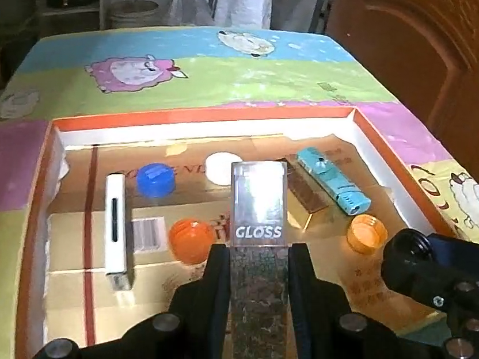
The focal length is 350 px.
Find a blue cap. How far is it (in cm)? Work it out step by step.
Location: (154, 179)
Edge pixels: (136, 180), (174, 180)
Size in the image = 174 - 136 = 38 px
True size ≈ 2.9 cm
Depth = focal length * true size / size in the image = 350 * 2.9 / 38 = 26.7 cm
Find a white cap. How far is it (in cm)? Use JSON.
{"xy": [218, 167], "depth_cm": 28.3}
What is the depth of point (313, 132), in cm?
35.7
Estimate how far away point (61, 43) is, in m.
0.477
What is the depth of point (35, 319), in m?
0.161
